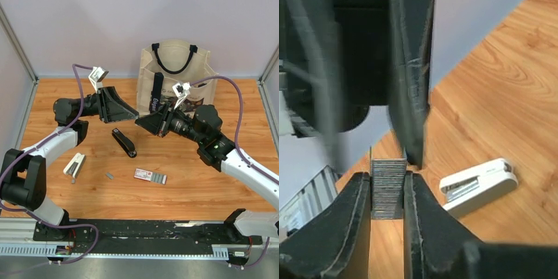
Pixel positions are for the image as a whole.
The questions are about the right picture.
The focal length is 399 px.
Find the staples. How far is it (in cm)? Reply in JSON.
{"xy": [387, 188], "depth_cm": 13.8}
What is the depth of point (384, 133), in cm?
81.7
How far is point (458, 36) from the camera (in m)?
0.77
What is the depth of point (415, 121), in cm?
13.9
